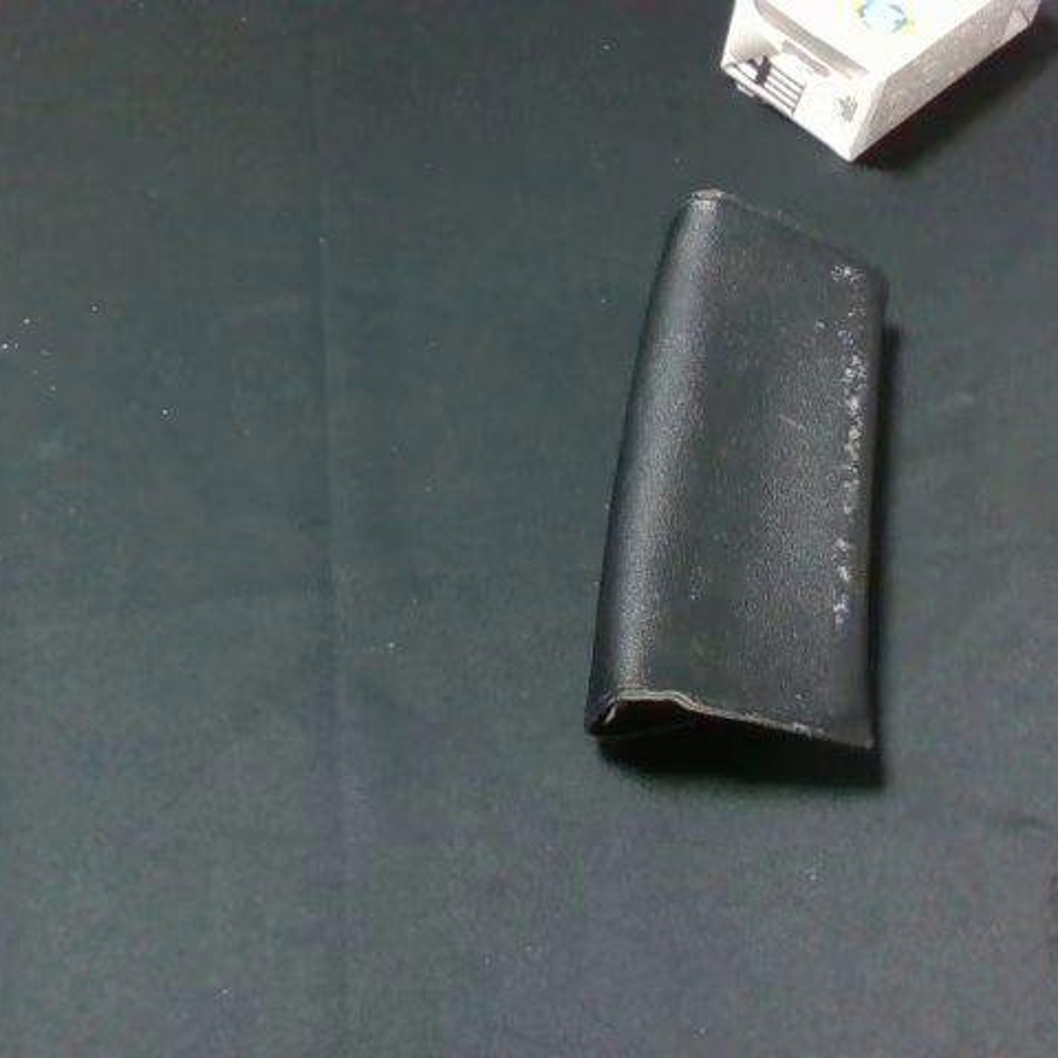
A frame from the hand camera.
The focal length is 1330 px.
distance camera the black case at x=735, y=589
Reply in plain English.
=> The black case at x=735, y=589 sits 35.9 centimeters from the camera.
What's the grasp width for the black case at x=735, y=589? Reply in plain English.
=> A gripper closing on the black case at x=735, y=589 needs an opening of about 7.4 centimeters.
